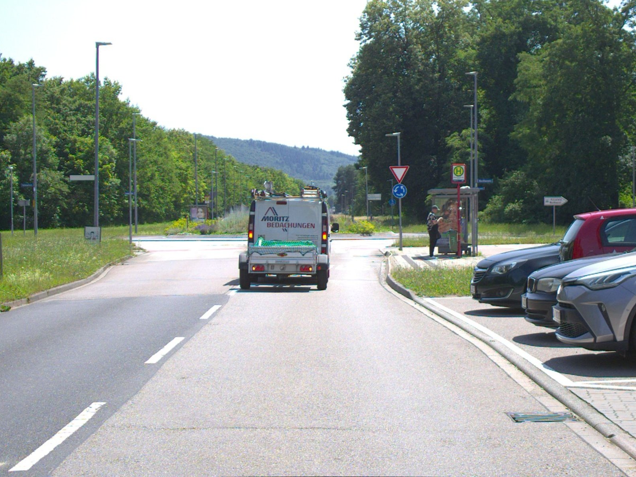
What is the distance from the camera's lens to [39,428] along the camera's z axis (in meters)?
10.1

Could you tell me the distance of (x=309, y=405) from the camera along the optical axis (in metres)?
11.1

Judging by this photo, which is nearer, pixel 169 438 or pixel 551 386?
pixel 169 438

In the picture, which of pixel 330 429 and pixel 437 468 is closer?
pixel 437 468

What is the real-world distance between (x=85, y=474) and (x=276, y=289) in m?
21.1

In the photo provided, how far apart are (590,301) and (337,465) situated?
5205 mm

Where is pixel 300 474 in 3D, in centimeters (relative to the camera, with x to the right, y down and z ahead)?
(-10, 140, 813)

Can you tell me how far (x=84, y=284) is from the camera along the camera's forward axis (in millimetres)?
31686

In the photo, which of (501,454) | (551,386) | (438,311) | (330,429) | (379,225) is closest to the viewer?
(501,454)

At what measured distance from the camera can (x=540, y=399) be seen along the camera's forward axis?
11.5 meters

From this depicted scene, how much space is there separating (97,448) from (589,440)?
3.38 meters

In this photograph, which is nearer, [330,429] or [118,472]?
[118,472]

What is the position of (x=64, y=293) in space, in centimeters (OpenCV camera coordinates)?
(-526, 113, 2829)

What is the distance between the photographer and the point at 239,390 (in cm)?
1213

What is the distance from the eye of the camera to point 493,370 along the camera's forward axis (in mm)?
13579

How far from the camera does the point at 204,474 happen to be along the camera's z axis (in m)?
8.13

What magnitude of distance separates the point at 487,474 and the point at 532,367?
5586 millimetres

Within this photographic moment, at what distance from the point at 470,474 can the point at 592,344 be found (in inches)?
189

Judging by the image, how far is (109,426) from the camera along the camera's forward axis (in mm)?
9973

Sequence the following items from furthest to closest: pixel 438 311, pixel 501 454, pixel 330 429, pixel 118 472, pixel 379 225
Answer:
pixel 379 225, pixel 438 311, pixel 330 429, pixel 501 454, pixel 118 472

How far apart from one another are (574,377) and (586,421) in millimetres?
2216

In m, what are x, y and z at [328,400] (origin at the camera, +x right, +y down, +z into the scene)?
(0.09, 1.34, 11.37)

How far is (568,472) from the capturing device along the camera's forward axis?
815cm
